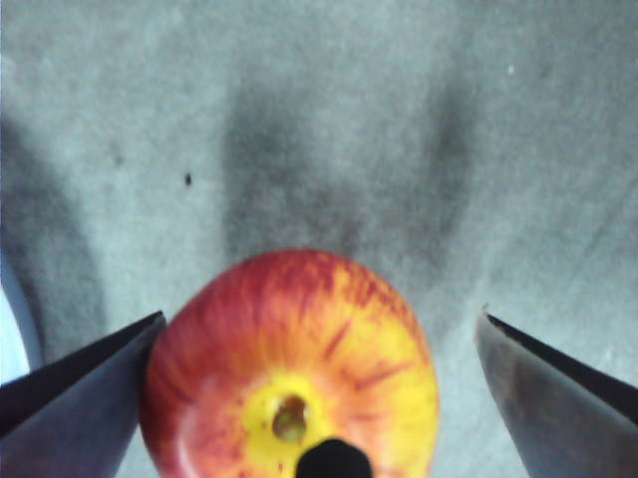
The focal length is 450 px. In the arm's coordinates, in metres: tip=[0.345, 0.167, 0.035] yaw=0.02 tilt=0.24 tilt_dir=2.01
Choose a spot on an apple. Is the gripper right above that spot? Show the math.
Apple: pixel (297, 351)
Where the gripper would land: (326, 324)
Gap right in the image ≈ -0.002 m
Gap up in the image ≈ 0.008 m (as if seen from straight overhead; perspective puts the point's pixel below the landing spot)
Image right, in the arm's axes = (cos(yaw), sin(yaw)) = (cos(0.02), sin(0.02)) = (1.000, 0.020)
Image up, in the arm's axes = (-sin(yaw), cos(yaw)) = (-0.020, 1.000)
Move = gap right × image right + gap up × image up = -0.002 × (1.000, 0.020) + 0.008 × (-0.020, 1.000) = (-0.002, 0.008) m
New position = tip + move = (0.345, 0.167) + (-0.002, 0.008) = (0.343, 0.175) m
Length of the move = √((-0.002)² + 0.008²) = 0.008 m
Lined up (within 0.02 m)? 0.008 < 0.02, so yes
